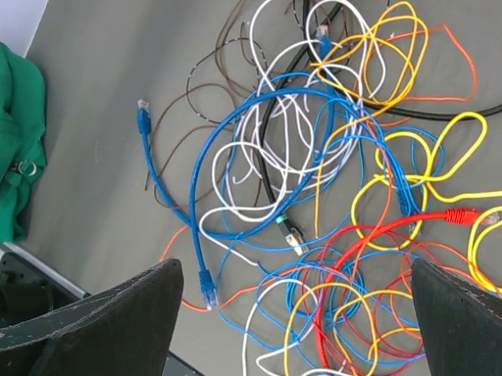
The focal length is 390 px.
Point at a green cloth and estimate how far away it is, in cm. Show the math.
Pixel: (19, 159)
Opposite edges: (19, 56), (19, 239)
Apparent size = 239 - 56 = 183 px
True size ≈ 24.7 cm
Depth = focal length × true size / apparent size = 390 × 24.7 / 183 = 52.6 cm
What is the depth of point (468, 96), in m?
0.350
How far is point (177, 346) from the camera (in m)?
0.424
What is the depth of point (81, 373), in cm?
8.1
